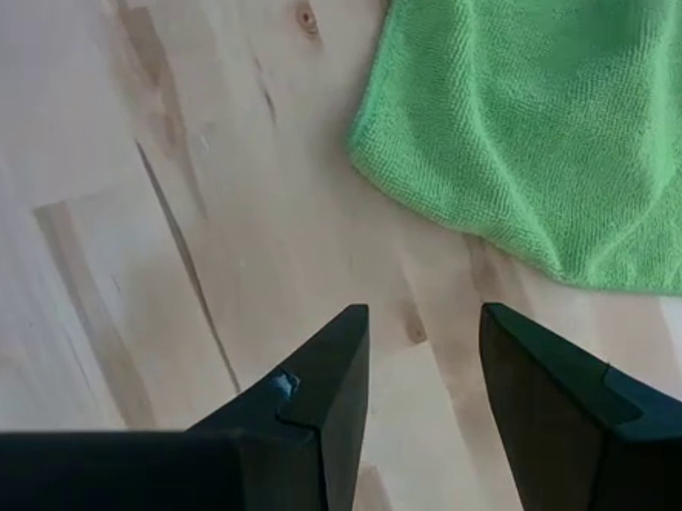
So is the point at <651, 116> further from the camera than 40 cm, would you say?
No.
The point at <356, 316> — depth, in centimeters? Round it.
10 cm.
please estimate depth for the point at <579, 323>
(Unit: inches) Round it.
10 in.
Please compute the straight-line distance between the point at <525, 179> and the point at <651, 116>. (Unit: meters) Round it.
0.06 m.
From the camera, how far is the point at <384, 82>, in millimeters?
221 mm.
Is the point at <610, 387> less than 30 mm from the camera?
No.
